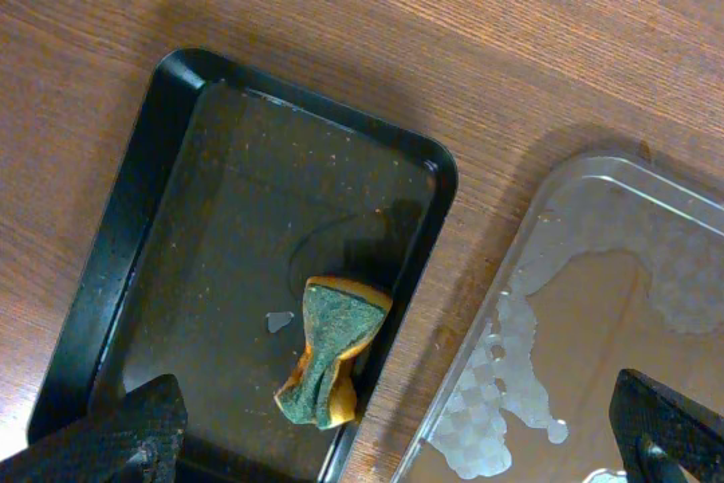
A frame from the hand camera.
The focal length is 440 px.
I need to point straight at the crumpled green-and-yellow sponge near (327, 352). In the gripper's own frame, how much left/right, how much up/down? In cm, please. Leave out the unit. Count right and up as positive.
(-4.5, -10.6)

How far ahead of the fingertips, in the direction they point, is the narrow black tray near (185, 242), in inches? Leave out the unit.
7.6

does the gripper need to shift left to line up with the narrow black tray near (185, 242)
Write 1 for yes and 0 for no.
1

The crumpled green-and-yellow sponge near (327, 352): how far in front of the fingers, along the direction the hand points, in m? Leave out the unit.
0.139

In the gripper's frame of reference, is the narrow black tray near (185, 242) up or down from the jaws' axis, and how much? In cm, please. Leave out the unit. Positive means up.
-5.7

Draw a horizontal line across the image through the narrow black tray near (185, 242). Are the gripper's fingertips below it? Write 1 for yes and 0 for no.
1

